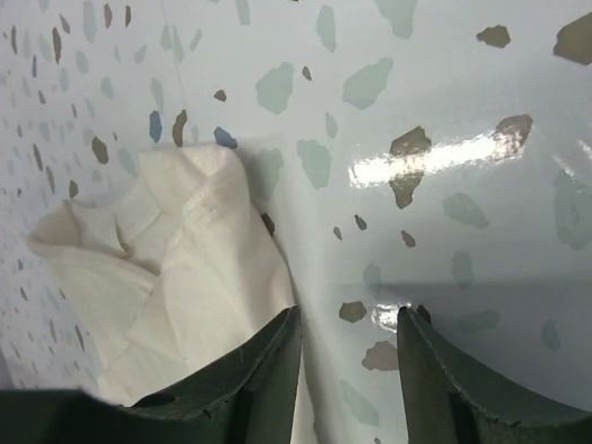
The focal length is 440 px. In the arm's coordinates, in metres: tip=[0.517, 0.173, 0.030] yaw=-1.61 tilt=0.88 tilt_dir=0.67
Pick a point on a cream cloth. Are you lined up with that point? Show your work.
Cream cloth: pixel (172, 273)
Going straight down, the gripper lands at: (373, 307)
Offset right in the picture ≈ -0.100 m
Offset up in the picture ≈ 0.000 m
Picture right, in the arm's axes = (cos(yaw), sin(yaw)) = (cos(-1.61), sin(-1.61)) = (-0.039, -0.999)
Picture up, in the arm's axes = (-sin(yaw), cos(yaw)) = (0.999, -0.039)
Move = offset right × picture right + offset up × picture up = -0.100 × (-0.039, -0.999) + 0.000 × (0.999, -0.039) = (0.004, 0.100) m
Target = tip + move = (0.517, 0.173) + (0.004, 0.100) = (0.521, 0.273) m
Length of the move = √(0.004² + 0.100²) = 0.100 m
Lined up (within 0.02 m)? 0.100 ≥ 0.02, so no
